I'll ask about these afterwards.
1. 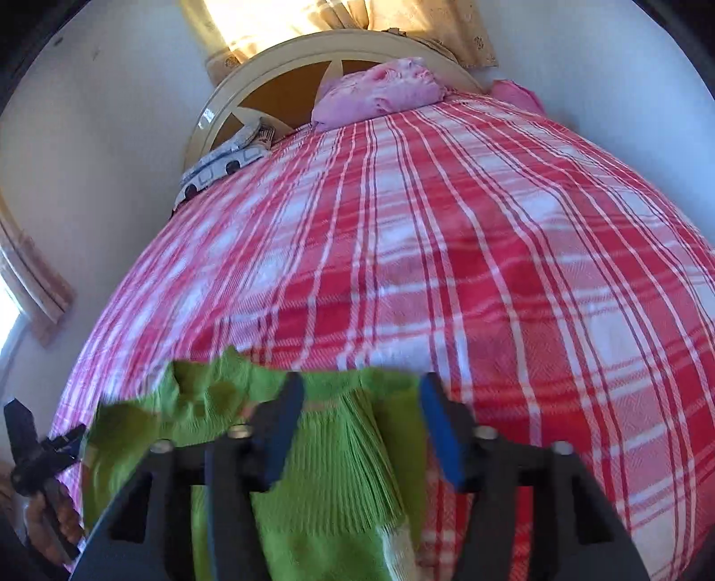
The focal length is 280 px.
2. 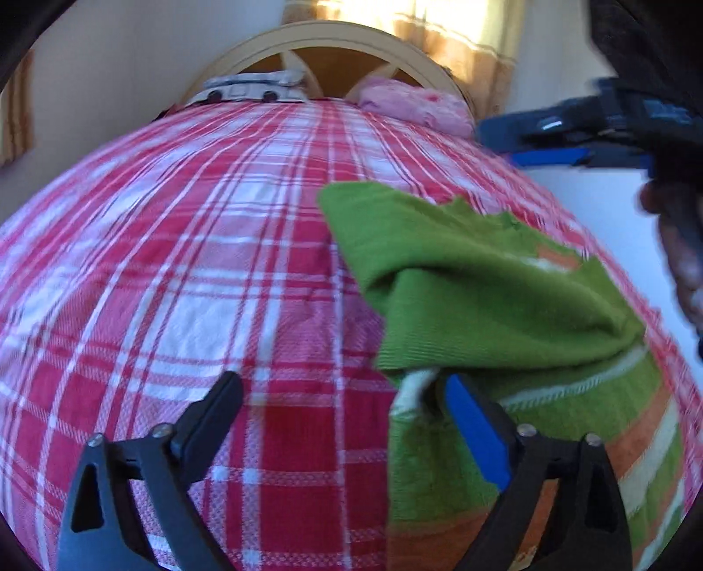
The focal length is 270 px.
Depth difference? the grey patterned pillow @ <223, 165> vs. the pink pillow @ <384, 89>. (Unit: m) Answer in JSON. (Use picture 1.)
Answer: {"answer_m": 0.291}
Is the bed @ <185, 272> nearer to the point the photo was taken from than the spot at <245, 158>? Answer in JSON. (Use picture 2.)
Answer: {"answer": true}
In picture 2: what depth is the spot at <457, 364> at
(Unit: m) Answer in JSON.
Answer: {"answer_m": 0.109}
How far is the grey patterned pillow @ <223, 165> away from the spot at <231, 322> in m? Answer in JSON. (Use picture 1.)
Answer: {"answer_m": 1.110}
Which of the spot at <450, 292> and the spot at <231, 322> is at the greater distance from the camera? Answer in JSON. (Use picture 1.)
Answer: {"answer": "spot at <231, 322>"}
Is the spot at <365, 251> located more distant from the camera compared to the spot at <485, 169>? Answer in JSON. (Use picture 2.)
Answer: {"answer": false}
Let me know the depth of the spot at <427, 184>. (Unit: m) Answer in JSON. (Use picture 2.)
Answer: {"answer_m": 0.340}
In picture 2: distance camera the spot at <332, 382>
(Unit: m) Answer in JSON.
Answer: {"answer_m": 0.125}
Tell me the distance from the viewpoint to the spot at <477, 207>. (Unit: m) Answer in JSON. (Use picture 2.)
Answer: {"answer_m": 0.320}
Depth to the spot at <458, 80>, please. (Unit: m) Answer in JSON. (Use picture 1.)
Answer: {"answer_m": 0.889}
